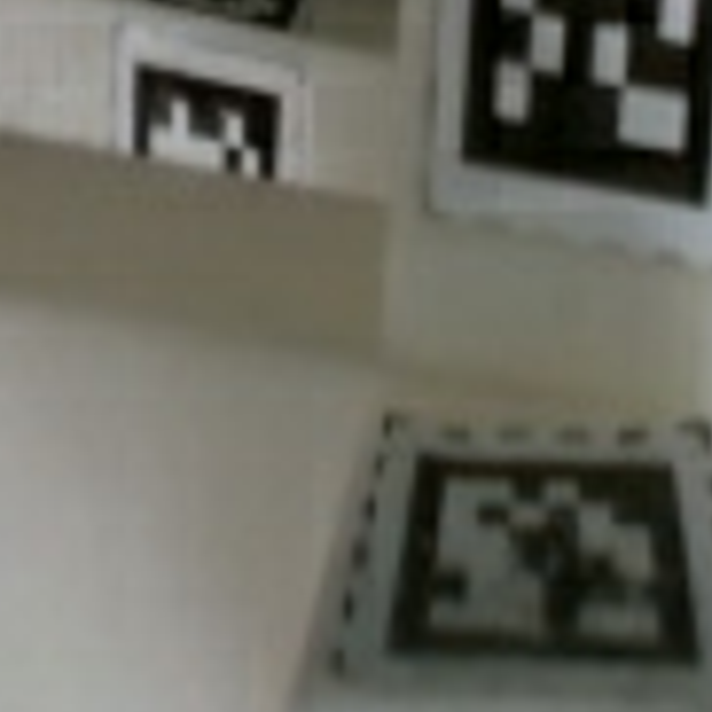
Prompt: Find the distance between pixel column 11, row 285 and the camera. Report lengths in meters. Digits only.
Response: 0.11

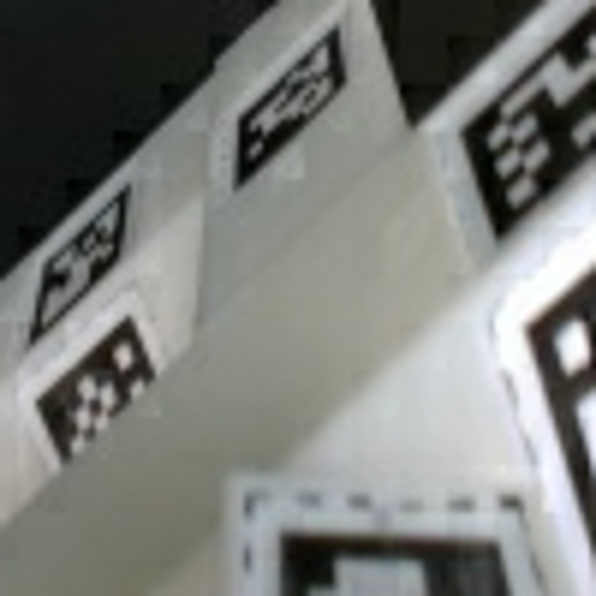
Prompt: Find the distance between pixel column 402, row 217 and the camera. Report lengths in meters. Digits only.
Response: 0.11

